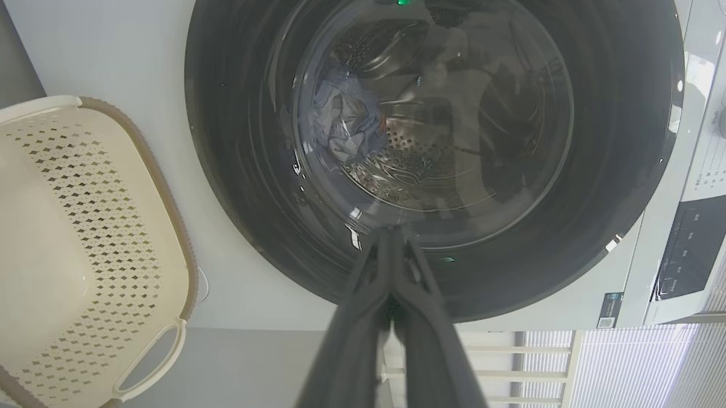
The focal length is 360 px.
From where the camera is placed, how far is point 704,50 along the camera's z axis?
29.3cm

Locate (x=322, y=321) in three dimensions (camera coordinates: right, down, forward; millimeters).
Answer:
(-56, 174, 546)

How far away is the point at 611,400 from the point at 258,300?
161.3cm

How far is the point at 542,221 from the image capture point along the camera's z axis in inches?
15.35

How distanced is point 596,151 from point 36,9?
0.60 metres

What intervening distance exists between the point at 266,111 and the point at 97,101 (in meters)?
0.17

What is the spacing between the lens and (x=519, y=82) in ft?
1.16

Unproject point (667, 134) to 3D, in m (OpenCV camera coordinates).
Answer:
(0.277, -0.063, 0.296)

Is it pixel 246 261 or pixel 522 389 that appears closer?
pixel 246 261

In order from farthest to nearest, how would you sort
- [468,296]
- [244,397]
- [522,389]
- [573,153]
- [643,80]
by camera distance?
[522,389]
[244,397]
[468,296]
[573,153]
[643,80]

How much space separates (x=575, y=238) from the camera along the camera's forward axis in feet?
1.23

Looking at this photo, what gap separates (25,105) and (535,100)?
436 millimetres

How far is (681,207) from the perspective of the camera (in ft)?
1.20

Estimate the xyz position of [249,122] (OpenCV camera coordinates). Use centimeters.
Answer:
(-11.6, -8.4, 38.8)

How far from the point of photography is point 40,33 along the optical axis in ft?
1.35

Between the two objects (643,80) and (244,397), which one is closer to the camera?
(643,80)

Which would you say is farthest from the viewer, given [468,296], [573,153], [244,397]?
[244,397]

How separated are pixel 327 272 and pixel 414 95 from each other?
23.2 centimetres

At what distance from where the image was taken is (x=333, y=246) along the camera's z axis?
447 mm

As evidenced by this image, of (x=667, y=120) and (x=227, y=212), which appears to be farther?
(x=227, y=212)

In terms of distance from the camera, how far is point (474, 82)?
373mm

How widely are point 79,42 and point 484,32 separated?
429 millimetres

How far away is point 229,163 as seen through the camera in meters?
0.40
